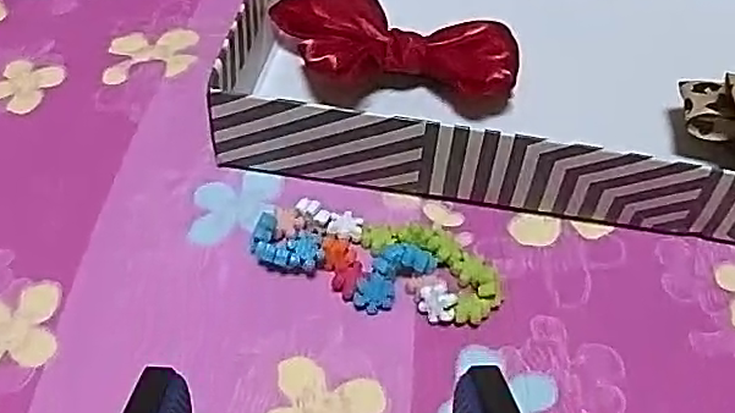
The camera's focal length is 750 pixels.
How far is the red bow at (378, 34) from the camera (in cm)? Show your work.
True span ≈ 10.8 cm
Edge pixels: (272, 22), (517, 50)
Span in the image = √((517 − 272)² + (50 − 22)²) = 247 px
Depth = focal length × true span ÷ span in the image = 750 × 10.8 ÷ 247 = 32.8 cm
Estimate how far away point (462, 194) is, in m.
0.270
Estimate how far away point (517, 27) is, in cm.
35.3
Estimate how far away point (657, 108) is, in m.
0.314
